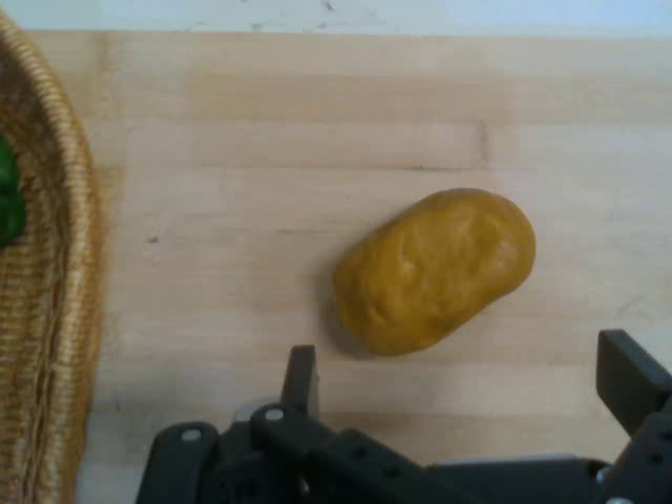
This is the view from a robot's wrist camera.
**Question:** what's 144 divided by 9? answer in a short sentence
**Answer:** 144 divided by 9 is 16.

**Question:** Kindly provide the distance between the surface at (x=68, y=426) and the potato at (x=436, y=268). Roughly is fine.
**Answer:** 151 millimetres

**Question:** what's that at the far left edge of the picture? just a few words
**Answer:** A woven wicker basket.

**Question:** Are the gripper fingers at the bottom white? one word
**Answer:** Black.

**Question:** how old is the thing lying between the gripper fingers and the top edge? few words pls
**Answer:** Can't tell from a photo.

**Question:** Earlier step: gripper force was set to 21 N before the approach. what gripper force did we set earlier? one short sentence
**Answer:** The gripper force was set to 21 N.

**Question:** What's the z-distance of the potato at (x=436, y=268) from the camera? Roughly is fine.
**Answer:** 258 millimetres

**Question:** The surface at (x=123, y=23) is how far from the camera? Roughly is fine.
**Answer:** 315 millimetres

